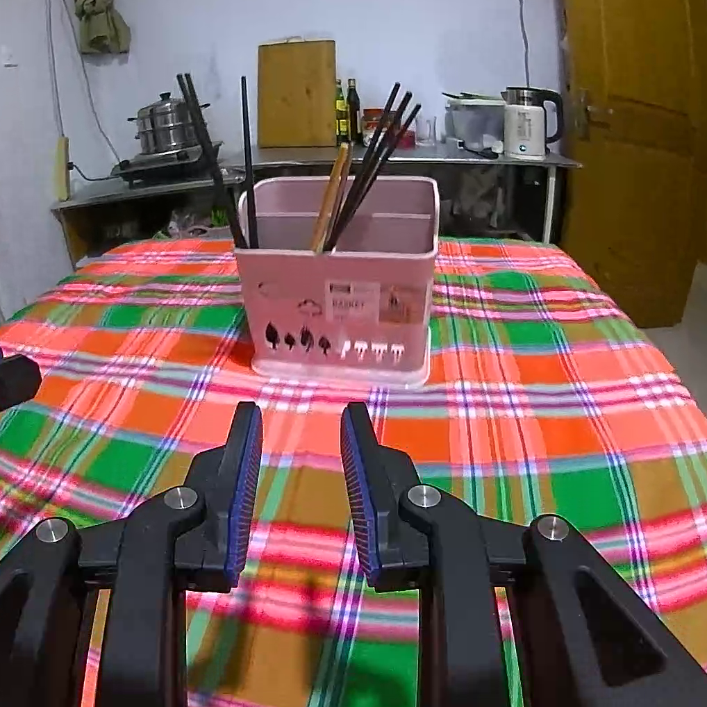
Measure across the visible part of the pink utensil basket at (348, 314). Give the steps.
Physical span ≈ 13.6 cm
Edges: (239, 271), (432, 283)
Apparent span = √((432 − 239)² + (283 − 271)²) = 193 px
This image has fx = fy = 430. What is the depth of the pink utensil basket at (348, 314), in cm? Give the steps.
Depth = focal length × physical span ÷ apparent span = 430 × 13.6 ÷ 193 = 30.3 cm
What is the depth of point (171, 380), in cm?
34.0
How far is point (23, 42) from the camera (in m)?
1.036
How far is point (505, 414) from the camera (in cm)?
26.8
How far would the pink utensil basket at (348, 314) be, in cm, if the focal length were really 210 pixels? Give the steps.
Depth = focal length × physical span ÷ apparent span = 210 × 13.6 ÷ 193 = 14.8 cm
